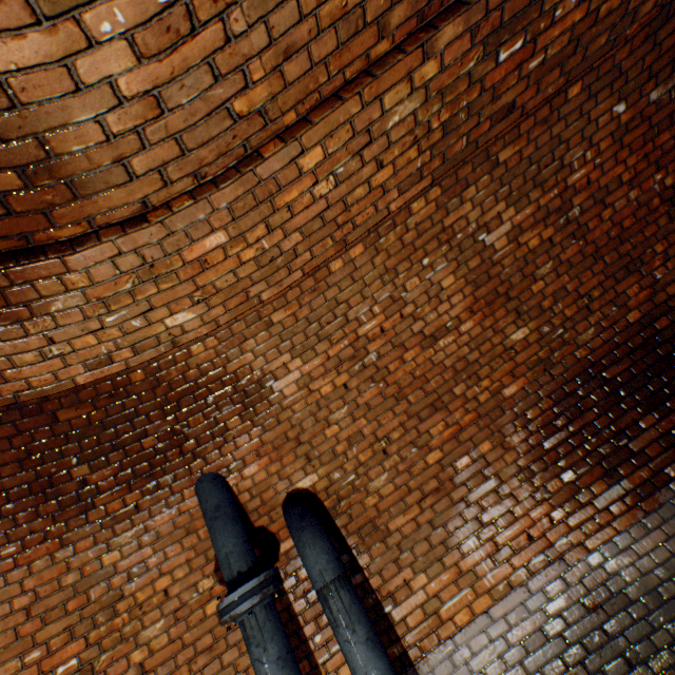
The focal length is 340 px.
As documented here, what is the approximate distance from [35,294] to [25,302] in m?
0.05

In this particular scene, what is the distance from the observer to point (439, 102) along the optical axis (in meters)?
1.78

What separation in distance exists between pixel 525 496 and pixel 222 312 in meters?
2.94

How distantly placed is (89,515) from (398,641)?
8.51ft

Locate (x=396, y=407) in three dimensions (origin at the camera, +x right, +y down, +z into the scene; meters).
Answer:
(0.54, 0.64, 3.10)

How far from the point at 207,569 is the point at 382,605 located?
4.92 feet

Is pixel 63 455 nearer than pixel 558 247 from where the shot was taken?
Yes

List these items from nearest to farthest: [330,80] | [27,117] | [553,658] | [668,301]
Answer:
[27,117] < [330,80] < [553,658] < [668,301]

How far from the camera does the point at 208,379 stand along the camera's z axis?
251 cm

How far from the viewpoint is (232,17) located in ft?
3.58

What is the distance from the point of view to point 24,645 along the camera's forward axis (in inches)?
88.4

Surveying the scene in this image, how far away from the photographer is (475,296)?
2973mm

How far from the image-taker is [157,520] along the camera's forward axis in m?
2.66

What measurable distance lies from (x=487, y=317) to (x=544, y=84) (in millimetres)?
1685

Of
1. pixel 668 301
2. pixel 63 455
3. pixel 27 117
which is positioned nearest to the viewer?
pixel 27 117

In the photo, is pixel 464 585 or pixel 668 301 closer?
pixel 464 585

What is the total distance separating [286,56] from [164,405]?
2216 millimetres

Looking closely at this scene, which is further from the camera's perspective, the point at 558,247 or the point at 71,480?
the point at 558,247

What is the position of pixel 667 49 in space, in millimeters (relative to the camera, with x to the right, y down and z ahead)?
(2403, -2103, 2461)

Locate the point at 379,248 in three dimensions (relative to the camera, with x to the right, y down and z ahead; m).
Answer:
(0.31, -0.66, 2.51)

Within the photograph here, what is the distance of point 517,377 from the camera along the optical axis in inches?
122

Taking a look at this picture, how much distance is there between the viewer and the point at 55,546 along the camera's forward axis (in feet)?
7.65

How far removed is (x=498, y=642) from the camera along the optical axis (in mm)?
2658
